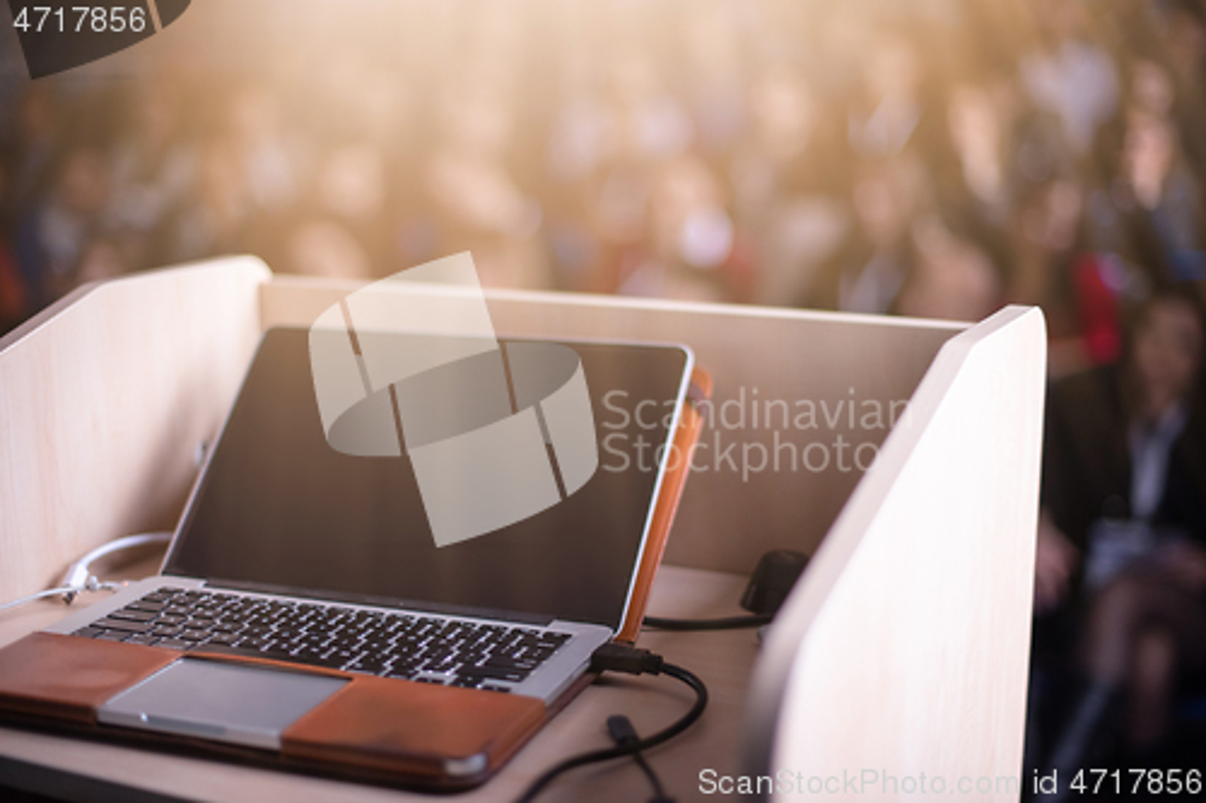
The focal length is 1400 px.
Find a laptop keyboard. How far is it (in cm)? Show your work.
Pixel: (331, 637)
Edge pixels: (75, 632), (548, 657)
Span in the image = sqrt((548 - 75)**2 + (657 - 632)**2) = 474 px
Real span ~ 24.6 cm
Distance = focal length * real span / span in the image = 1400 * 24.6 / 474 = 72.7 cm
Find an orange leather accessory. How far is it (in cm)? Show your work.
Pixel: (666, 502)
Edge pixels: (625, 642), (705, 372)
Span in the image = sqrt((705 - 625)**2 + (642 - 372)**2) = 282 px
Real span ~ 16.2 cm
Distance = focal length * real span / span in the image = 1400 * 16.2 / 282 = 80.4 cm
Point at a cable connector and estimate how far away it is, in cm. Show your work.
Pixel: (625, 659)
Edge pixels: (592, 657), (659, 664)
Span in the image = sqrt((659 - 592)**2 + (664 - 657)**2) = 67 px
Real span ~ 3.5 cm
Distance = focal length * real span / span in the image = 1400 * 3.5 / 67 = 73.1 cm
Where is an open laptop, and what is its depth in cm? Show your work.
Pixel: (382, 565)
Edge pixels: (54, 632), (662, 483)
Span in the image = sqrt((662 - 54)**2 + (632 - 483)**2) = 626 px
Real span ~ 35.0 cm
Distance = focal length * real span / span in the image = 1400 * 35.0 / 626 = 78.3 cm
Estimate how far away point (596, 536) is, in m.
0.79
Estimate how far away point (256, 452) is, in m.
0.85
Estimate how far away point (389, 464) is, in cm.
83.1
